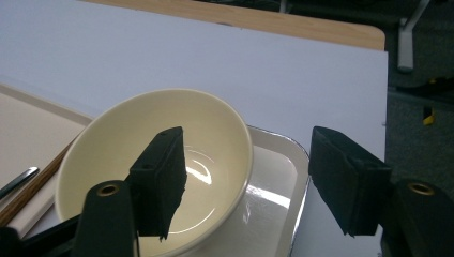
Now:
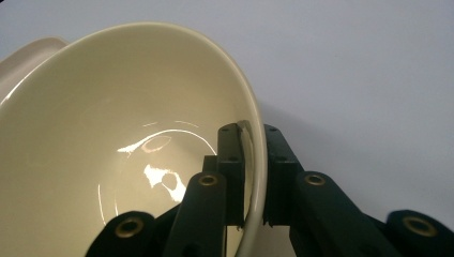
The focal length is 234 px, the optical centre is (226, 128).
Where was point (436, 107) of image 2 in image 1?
[140, 71]
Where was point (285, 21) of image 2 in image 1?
[89, 41]
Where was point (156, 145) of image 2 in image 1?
out of view
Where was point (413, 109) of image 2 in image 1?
[131, 73]
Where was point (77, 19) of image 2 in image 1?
out of view
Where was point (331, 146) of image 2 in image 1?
[89, 91]
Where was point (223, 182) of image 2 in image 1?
on the gripper
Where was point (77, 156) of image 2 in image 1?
out of view
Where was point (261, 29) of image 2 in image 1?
[75, 46]
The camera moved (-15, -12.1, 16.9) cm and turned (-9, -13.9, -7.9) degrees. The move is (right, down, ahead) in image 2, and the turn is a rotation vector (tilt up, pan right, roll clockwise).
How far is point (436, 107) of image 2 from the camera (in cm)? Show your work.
Same point in image 1: (140, 71)
Lens distortion: small
Corrected for the turn = (140, 71) rotated by (9, 13.9, 7.9) degrees = (208, 27)
Disparity in x = 208 - 436 = -228 px
Pixels from centre = 208 - 226 = -18 px
Depth = (focal length * move right - pixels from centre * move ahead) / disparity = (234 * (-15) - (-18) * 16.9) / (-228) = (-3510 - (-304.2)) / (-228) = -3205.8 / (-228) = 14.1 cm
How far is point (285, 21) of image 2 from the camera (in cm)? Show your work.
Same point in image 1: (89, 41)
Lens distortion: small
Corrected for the turn = (89, 41) rotated by (9, 13.9, 7.9) degrees = (164, -7)
Disparity in x = 164 - 285 = -121 px
Pixels from centre = 164 - 226 = -62 px
Depth = (focal length * move right - pixels from centre * move ahead) / disparity = (234 * (-15) - (-62) * 16.9) / (-121) = (-3510 - (-1047.8)) / (-121) = -2462.2 / (-121) = 20.3 cm
